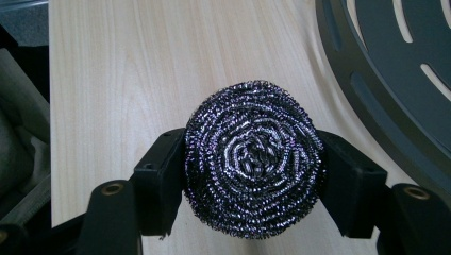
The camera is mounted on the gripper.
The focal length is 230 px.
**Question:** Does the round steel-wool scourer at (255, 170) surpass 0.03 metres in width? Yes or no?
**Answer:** yes

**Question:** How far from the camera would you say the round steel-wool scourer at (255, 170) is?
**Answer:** 7.1 centimetres

